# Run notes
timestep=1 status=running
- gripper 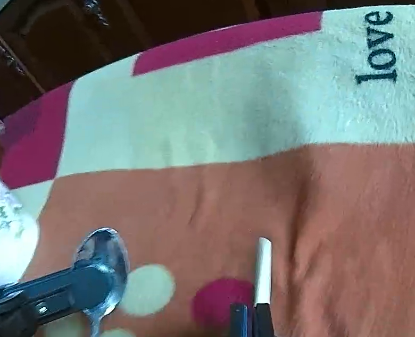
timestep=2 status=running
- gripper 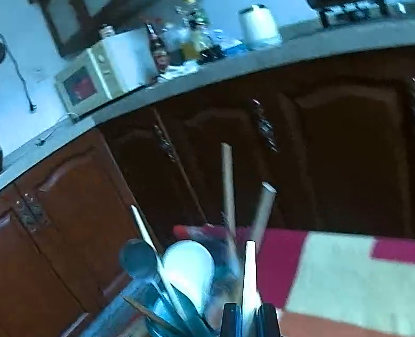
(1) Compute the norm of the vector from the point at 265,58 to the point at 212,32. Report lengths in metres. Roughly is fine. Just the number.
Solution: 0.52
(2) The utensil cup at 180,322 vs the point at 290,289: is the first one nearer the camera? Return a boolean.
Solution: true
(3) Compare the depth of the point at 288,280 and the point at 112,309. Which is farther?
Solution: point at 112,309
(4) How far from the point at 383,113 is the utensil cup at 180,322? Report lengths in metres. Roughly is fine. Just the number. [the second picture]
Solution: 0.59
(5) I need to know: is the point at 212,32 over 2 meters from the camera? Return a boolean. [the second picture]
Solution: false
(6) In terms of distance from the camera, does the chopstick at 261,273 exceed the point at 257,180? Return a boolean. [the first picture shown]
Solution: false
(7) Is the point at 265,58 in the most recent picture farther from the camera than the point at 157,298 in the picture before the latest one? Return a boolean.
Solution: true
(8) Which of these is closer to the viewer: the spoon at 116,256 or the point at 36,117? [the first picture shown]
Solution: spoon at 116,256
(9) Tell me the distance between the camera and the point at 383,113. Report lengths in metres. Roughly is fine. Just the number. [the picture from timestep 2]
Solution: 0.64
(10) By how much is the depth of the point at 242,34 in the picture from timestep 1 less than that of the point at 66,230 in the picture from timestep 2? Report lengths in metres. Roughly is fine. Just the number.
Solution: 0.98
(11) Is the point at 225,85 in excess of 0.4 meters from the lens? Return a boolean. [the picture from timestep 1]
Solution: false
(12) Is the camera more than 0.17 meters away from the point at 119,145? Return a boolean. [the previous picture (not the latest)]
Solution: true
